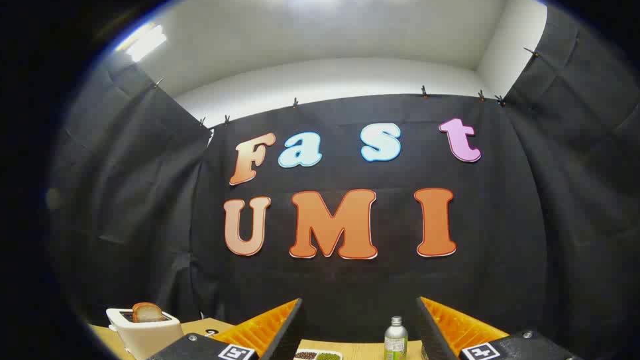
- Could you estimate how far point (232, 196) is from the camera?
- I'd estimate 121.7 centimetres.
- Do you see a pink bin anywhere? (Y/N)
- N.
